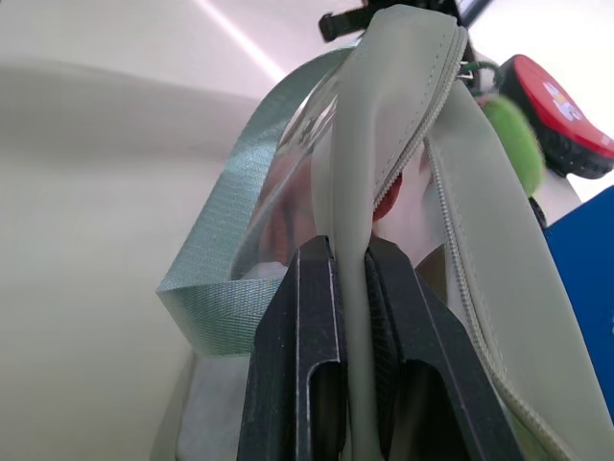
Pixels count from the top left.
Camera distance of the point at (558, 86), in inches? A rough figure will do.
24 inches
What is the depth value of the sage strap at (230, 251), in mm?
127 millimetres
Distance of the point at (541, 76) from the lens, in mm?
600 millimetres
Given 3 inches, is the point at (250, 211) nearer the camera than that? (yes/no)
no
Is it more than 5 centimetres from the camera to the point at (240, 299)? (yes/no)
yes
